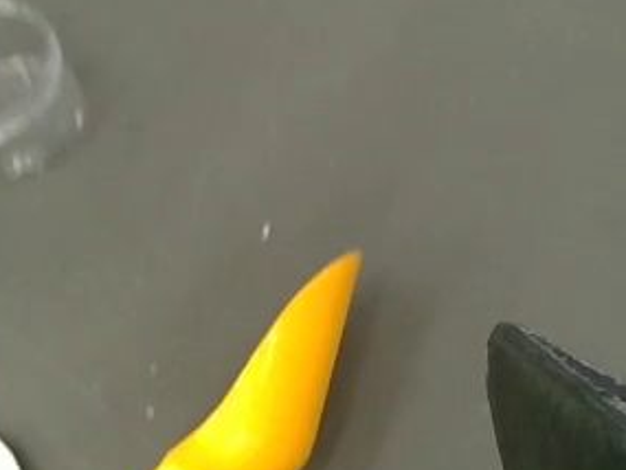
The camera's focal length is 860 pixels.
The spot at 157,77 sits 48.4 centimeters from the camera.
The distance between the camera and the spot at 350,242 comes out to 43.6 centimeters.
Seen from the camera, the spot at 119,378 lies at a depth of 41.8 centimeters.
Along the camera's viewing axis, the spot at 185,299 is 43.1 centimeters out.
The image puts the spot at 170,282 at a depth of 43.5 centimeters.
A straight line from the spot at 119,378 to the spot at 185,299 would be 5.1 centimeters long.
